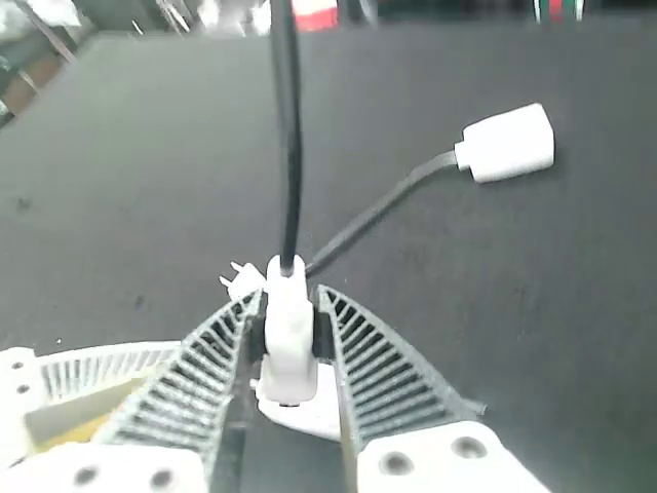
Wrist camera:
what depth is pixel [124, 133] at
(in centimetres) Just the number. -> 48.4
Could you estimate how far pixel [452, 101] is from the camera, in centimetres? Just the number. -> 35.0
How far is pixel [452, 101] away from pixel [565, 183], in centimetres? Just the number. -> 11.1
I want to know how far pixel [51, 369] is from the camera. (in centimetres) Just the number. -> 15.5
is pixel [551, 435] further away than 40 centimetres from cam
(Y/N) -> N
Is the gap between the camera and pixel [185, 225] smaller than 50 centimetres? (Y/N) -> Y
